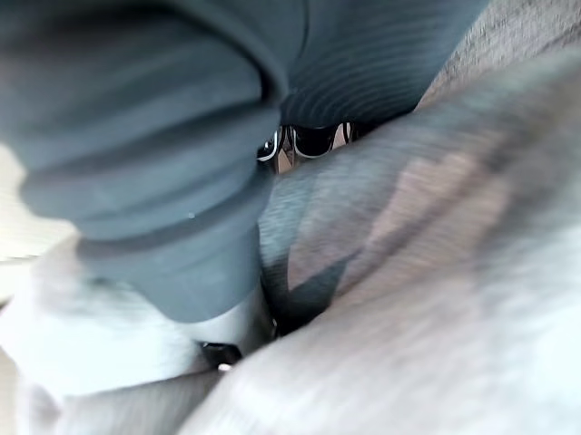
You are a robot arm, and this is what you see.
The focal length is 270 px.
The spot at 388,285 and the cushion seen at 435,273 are 0.4 inches apart.
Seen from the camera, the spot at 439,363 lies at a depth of 1.4 inches.
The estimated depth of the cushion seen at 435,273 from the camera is 1.7 inches.
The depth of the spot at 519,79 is 2.9 inches.
